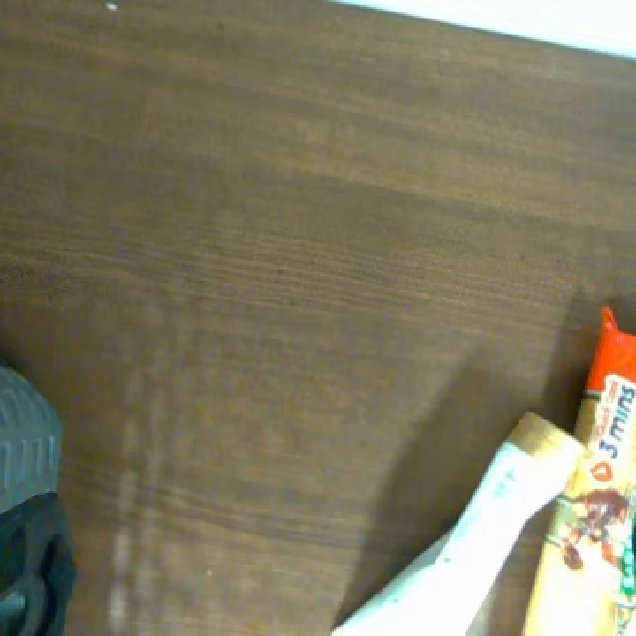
Query: What left/right and up/down correction puts the tube at pixel (428, 603) dead ahead of the jaws?
Result: right by 0.050 m, down by 0.285 m
Query: Would the gripper still be short of the tube at pixel (428, 603) after advancing 0.4 m in the direction it points? Write 1 for yes and 0 for no.
Result: 0
